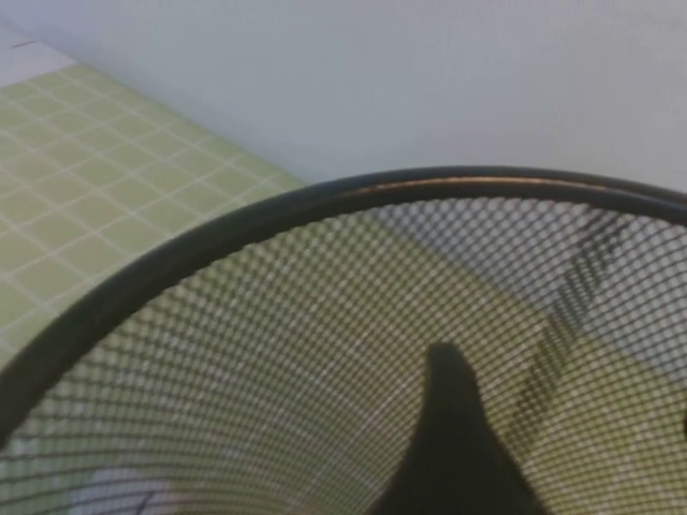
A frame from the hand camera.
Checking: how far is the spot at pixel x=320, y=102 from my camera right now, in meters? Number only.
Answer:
0.625
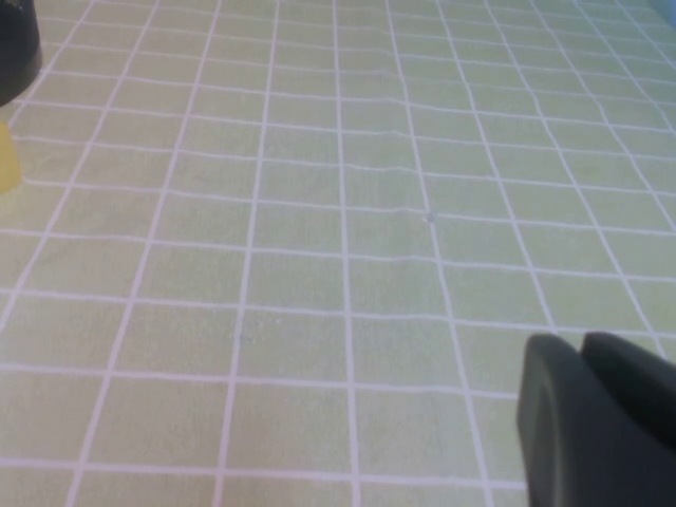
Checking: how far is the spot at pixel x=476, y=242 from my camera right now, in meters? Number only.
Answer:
0.347
